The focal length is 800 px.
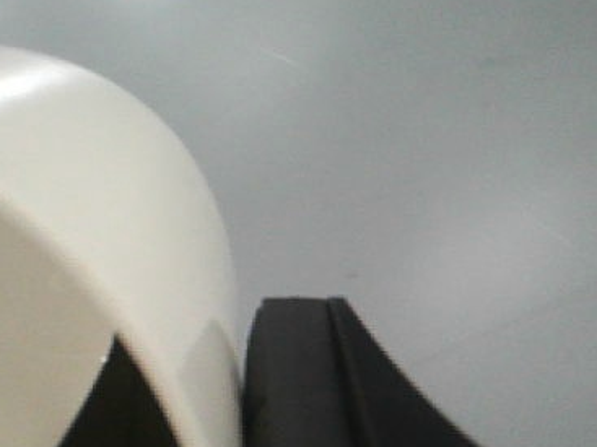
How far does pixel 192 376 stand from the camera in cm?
8.7

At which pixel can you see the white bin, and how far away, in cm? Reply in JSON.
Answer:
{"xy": [7, 199], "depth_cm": 8.4}

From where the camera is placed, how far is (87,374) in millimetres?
160

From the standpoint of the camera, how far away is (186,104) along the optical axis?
70.92 inches

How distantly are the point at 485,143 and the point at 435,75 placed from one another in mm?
256

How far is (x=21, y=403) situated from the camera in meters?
0.16

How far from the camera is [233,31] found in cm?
201.1

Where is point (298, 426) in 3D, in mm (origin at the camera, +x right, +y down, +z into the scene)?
(0, 21, 88)

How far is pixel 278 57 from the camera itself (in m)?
1.92

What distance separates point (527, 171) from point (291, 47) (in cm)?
66.0

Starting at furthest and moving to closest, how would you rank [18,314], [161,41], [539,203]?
[161,41], [539,203], [18,314]

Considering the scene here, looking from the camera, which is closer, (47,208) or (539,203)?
(47,208)

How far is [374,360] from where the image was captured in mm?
99

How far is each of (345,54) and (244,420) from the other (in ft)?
6.17

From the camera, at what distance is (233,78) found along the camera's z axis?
6.121 ft

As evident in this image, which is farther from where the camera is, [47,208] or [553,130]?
[553,130]

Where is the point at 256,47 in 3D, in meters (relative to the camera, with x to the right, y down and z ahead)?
(-0.104, -0.436, 1.955)

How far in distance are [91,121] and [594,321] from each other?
1.36 meters
